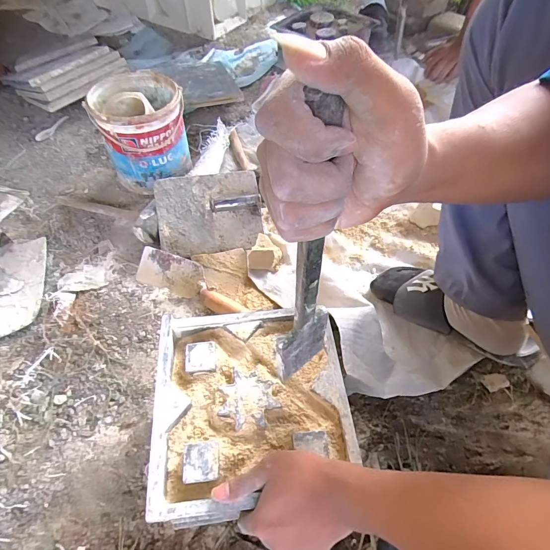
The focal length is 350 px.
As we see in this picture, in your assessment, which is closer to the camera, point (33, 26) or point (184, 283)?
point (184, 283)

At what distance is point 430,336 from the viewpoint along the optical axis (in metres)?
0.601

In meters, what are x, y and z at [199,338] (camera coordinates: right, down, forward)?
(-0.105, 0.088, 0.489)

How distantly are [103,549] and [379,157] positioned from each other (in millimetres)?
556

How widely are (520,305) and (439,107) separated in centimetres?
71.7

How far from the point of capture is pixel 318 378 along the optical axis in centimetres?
43.4

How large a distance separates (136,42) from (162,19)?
12.7cm

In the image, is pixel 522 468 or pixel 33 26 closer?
pixel 522 468

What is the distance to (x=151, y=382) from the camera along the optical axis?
1.851ft

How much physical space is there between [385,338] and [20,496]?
0.580m

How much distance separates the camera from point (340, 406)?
0.414 meters

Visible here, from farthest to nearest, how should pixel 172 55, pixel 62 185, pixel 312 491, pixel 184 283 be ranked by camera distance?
pixel 172 55 → pixel 62 185 → pixel 184 283 → pixel 312 491

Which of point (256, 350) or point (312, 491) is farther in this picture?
point (256, 350)

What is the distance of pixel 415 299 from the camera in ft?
1.946

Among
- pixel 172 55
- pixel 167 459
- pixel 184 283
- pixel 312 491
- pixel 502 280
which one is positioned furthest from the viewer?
pixel 172 55

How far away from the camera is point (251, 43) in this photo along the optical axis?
1.222m

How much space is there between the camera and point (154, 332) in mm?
616

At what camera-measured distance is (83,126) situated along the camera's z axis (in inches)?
37.30

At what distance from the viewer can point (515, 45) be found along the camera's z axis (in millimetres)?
405

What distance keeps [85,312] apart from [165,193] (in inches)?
10.60

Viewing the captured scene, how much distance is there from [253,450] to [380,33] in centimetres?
127.6

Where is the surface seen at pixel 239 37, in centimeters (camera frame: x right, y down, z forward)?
(-12.4, -83.2, 123.0)

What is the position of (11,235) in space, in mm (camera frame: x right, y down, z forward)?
(-558, -84, 744)
